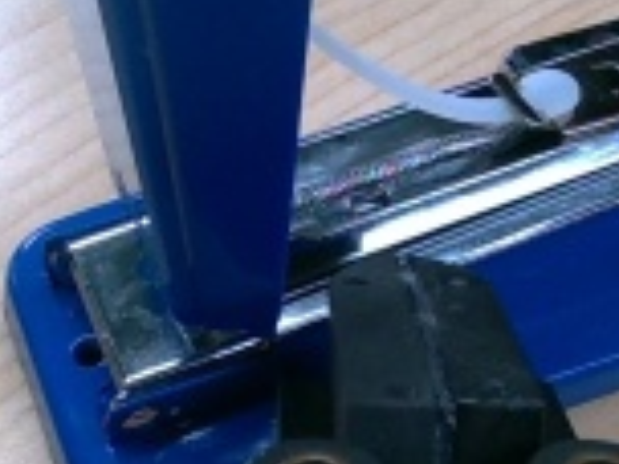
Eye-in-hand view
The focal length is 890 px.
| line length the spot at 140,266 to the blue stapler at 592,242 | 0.064 m |
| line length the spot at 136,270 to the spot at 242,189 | 0.035 m |
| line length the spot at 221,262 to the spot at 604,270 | 0.063 m |
